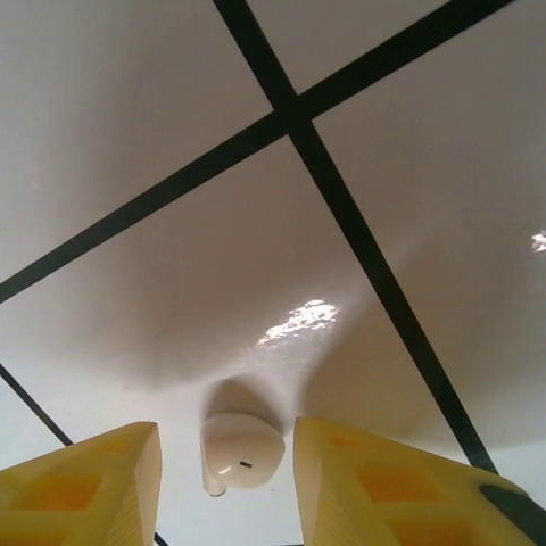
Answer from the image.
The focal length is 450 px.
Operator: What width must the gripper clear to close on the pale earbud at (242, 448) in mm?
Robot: About 17 millimetres.
